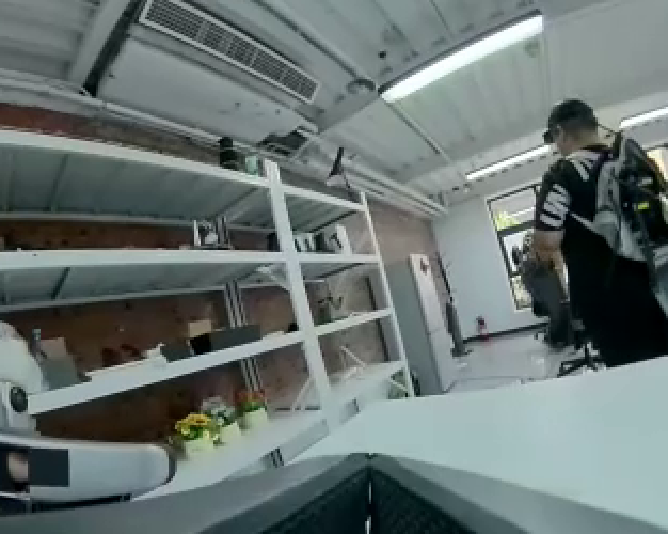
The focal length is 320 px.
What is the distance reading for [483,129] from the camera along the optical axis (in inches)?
145.30

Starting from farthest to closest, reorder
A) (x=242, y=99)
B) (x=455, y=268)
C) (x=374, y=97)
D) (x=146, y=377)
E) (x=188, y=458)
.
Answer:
1. (x=455, y=268)
2. (x=374, y=97)
3. (x=242, y=99)
4. (x=188, y=458)
5. (x=146, y=377)

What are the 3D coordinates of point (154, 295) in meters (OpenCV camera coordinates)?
(-1.034, 0.149, 1.753)

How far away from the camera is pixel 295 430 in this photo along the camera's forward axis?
1.405 metres

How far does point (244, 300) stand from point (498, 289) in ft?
15.691

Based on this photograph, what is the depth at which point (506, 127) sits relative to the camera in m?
3.647

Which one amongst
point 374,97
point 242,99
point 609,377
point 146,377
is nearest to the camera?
point 609,377

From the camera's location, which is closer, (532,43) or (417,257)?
(532,43)

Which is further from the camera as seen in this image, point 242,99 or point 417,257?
point 417,257

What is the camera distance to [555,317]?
2311 millimetres

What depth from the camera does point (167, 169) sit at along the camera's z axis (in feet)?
4.559

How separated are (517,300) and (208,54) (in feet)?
18.311

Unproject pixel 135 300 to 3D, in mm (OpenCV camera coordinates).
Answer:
(-1106, 164, 1665)

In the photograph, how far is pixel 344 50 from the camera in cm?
222.4

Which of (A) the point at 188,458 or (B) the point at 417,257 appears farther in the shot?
(B) the point at 417,257

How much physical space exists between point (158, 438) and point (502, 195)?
5.985 meters

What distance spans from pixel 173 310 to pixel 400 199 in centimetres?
372.2

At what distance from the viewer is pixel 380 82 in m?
2.639

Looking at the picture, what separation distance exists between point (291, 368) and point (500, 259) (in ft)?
15.006

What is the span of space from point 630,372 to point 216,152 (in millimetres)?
2734

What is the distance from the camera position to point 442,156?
4.180 m

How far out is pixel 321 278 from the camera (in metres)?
2.904

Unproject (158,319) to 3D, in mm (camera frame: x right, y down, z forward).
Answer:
(-1007, 281, 1737)
